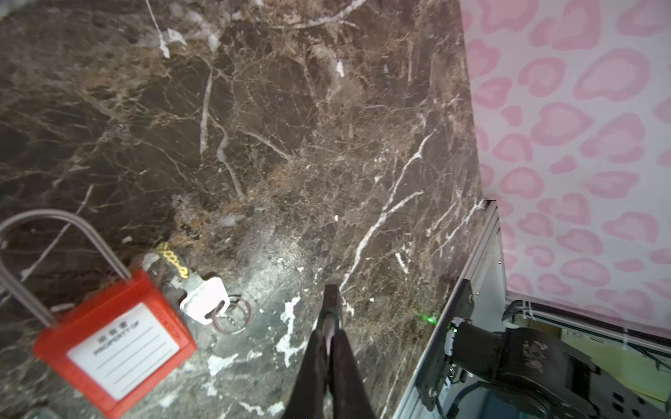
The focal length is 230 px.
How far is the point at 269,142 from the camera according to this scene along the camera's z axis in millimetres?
163

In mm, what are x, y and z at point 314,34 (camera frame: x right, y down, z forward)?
(-10, -126, 181)

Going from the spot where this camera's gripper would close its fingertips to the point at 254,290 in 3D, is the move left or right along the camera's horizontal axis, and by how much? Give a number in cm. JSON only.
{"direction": "left", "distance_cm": 4.8}

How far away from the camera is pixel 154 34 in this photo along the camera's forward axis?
11.8 cm

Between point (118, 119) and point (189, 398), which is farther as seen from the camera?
point (189, 398)

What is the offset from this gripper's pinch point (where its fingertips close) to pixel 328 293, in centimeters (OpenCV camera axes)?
(0.2, -1.1, 2.6)

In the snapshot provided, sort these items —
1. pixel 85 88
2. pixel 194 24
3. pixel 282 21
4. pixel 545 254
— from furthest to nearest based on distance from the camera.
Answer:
pixel 545 254 > pixel 282 21 > pixel 194 24 > pixel 85 88

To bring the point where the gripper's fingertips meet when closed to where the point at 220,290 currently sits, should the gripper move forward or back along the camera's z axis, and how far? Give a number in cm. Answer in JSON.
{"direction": "forward", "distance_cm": 5.0}

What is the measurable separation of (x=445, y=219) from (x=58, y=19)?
407mm

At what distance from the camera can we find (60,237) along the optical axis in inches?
4.01

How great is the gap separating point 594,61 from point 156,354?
59.8cm

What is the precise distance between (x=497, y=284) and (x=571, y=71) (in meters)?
0.427

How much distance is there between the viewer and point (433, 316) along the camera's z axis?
354 millimetres

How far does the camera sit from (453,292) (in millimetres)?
404

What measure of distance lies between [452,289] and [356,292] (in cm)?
25.1

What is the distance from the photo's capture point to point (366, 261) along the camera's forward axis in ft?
0.790

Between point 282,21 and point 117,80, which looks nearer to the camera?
point 117,80

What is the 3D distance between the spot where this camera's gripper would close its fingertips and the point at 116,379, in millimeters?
93

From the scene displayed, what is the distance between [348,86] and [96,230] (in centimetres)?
19.5

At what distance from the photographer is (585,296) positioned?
1.720 feet

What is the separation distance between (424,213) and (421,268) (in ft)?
0.228

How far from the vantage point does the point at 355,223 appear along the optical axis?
0.225m

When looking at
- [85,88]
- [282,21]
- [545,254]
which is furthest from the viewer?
[545,254]

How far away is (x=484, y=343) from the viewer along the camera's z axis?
0.338 m

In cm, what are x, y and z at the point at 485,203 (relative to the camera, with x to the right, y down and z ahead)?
(37.0, -1.2, 54.6)

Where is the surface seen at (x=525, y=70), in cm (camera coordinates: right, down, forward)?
(33.9, -22.2, 39.9)

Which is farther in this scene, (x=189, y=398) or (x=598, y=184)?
(x=598, y=184)
